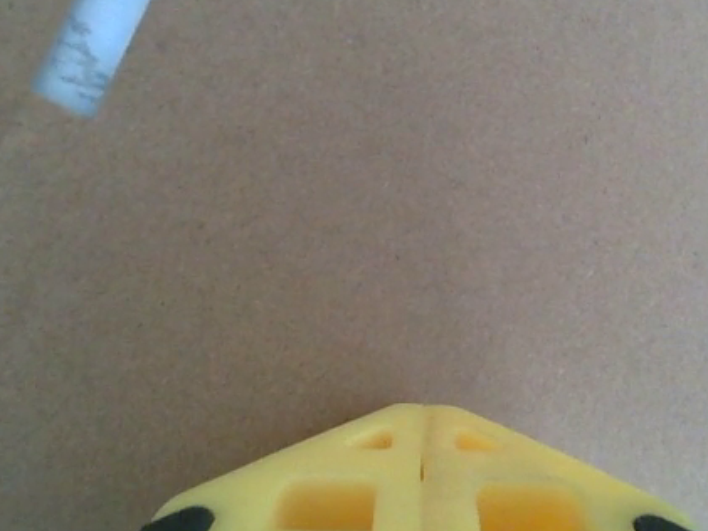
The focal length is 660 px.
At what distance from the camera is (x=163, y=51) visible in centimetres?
7.7

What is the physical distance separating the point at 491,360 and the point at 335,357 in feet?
0.081

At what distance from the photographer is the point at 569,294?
0.102 metres

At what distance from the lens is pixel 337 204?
87mm

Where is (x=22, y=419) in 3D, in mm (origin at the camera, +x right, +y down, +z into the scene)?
(-37, 17, 79)

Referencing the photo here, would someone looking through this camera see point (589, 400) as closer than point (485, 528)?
No

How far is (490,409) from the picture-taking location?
10.0 cm

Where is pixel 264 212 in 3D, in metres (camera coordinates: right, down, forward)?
(-0.011, -0.007, 0.084)

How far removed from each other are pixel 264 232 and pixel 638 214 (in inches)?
2.41

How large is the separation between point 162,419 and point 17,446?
15 millimetres

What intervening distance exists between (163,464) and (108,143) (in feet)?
0.129

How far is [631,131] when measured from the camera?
101mm

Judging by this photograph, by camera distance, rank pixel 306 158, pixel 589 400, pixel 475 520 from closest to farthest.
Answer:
pixel 475 520 → pixel 306 158 → pixel 589 400

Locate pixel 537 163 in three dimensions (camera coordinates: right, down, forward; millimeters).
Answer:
(28, -15, 96)

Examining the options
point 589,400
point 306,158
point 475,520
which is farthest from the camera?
point 589,400

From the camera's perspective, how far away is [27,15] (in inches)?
2.86

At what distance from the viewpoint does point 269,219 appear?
8.4cm

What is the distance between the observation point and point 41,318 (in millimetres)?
78

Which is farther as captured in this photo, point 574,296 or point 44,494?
point 574,296

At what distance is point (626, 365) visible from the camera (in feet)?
0.354

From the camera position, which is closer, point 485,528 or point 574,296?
point 485,528

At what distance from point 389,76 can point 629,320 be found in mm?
57

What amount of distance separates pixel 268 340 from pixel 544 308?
0.043 m
